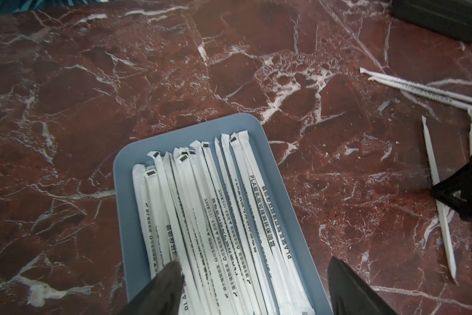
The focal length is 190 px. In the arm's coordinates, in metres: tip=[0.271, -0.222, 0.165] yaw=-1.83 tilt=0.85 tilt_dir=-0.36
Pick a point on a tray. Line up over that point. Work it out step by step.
Tray: at (204, 131)
Going straight down, the gripper lands at: (242, 252)
Offset right in the picture ≈ -0.055 m
Offset up in the picture ≈ 0.142 m
Picture right, in the arm's axes = (cos(yaw), sin(yaw)) = (cos(-1.83), sin(-1.83)) = (-0.256, -0.967)
Picture up, in the arm's axes = (-sin(yaw), cos(yaw)) = (0.967, -0.256)
Move = offset right × picture right + offset up × picture up = -0.055 × (-0.256, -0.967) + 0.142 × (0.967, -0.256) = (0.151, 0.017) m
Goal = tip + move = (0.271, -0.222) + (0.151, 0.017) = (0.422, -0.205) m
Distance to move = √(0.151² + 0.017²) = 0.152 m
Lined up before moving (within 0.02 m)? 0.152 ≥ 0.02, so no
